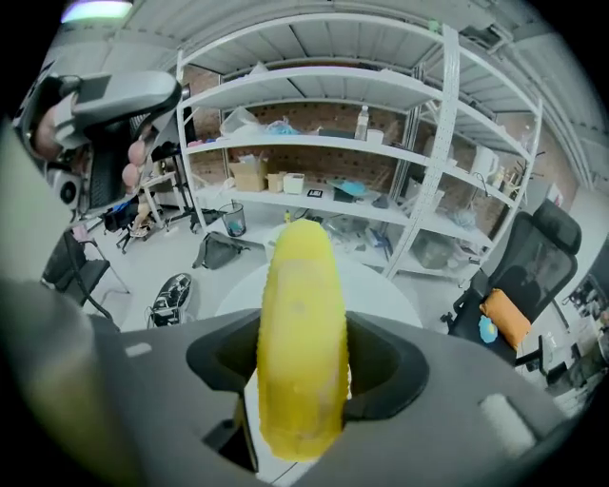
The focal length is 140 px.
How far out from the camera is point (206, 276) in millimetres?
1149

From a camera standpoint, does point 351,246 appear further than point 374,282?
Yes

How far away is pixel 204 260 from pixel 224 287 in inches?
14.32

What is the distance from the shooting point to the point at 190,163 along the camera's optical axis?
1.754m

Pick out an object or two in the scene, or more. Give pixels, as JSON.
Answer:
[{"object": "corn cob", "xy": [304, 324]}]

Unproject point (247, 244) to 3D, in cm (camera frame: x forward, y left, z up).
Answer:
(150.6, 63.2, -3.3)

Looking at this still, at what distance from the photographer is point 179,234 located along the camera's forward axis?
1.602m

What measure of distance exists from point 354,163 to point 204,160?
6.754ft

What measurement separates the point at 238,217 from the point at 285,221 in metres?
0.443

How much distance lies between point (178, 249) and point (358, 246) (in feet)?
6.513

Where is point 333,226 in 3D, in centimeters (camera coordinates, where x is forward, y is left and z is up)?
(132.8, -26.1, 14.1)

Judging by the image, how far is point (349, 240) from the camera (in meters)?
1.266

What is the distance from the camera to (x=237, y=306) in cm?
29.3

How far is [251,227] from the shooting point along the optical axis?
143.8 centimetres

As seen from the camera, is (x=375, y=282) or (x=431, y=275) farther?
(x=431, y=275)

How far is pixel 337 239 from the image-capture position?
4.110ft

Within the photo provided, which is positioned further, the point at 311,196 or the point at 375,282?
the point at 311,196

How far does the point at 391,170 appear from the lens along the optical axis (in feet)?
3.942
